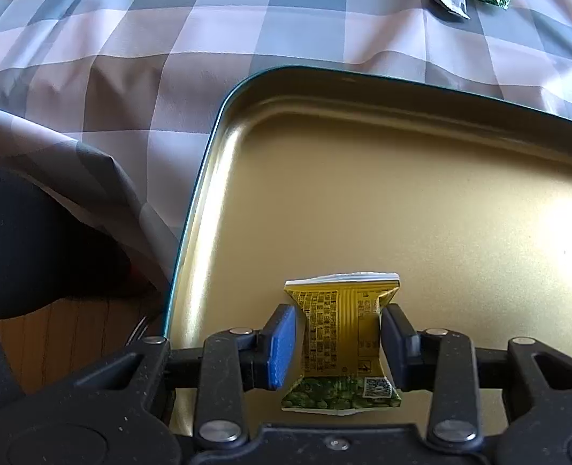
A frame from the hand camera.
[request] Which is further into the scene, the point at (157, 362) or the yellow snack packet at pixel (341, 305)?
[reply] the yellow snack packet at pixel (341, 305)
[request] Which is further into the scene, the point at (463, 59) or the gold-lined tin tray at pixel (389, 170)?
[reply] the point at (463, 59)
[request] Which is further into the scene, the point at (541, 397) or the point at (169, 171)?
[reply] the point at (169, 171)
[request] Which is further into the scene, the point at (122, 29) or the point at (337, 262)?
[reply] the point at (122, 29)
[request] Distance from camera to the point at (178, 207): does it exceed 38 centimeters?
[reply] no
